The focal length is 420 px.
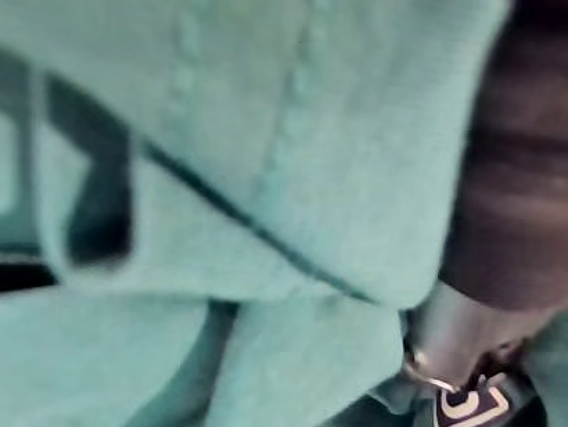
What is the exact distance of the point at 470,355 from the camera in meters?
0.083

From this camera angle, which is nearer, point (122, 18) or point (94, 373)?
point (122, 18)

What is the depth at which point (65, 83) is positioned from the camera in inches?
2.07

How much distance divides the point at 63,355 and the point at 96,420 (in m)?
0.017

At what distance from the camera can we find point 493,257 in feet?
0.221

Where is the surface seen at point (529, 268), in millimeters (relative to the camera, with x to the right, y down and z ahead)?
(41, 9, 67)

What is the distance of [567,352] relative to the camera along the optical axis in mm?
86

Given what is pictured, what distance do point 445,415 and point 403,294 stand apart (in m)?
0.052

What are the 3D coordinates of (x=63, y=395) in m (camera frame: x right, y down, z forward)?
(-0.035, 0.029, 0.071)

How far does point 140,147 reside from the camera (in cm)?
5.5

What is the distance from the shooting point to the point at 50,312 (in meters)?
0.064

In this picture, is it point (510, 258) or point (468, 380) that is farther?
point (468, 380)

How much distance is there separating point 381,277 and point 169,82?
42mm

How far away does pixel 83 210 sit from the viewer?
5.9 centimetres

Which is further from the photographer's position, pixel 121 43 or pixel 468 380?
pixel 468 380

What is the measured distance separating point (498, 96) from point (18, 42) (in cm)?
5.9

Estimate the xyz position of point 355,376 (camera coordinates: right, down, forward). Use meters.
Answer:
(0.014, 0.031, 0.080)

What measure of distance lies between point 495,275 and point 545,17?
0.040m

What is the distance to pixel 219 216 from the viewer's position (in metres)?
0.061

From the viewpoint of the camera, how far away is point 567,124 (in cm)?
5.3
